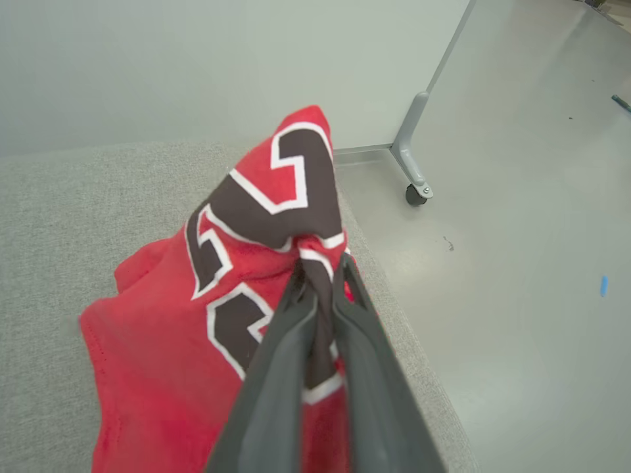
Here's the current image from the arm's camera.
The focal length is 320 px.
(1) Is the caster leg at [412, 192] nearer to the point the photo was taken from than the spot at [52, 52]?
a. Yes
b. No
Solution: b
